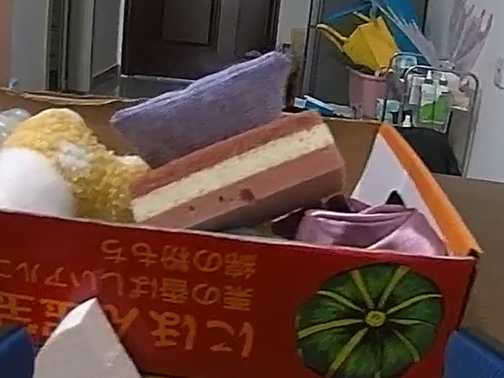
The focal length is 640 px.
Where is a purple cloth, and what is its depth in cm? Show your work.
Position in the image: (237, 99)
Edge pixels: (129, 142), (286, 79)
Span in pixels = sqrt((286 - 129)^2 + (142 - 79)^2) = 169 px
Physical span: about 8.8 cm
Depth = focal length * physical span / span in pixels = 640 * 8.8 / 169 = 33.3 cm
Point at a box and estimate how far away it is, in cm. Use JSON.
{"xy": [209, 306], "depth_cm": 24.3}
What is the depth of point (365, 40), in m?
2.57
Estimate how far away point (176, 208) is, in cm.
29.0
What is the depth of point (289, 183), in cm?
28.4
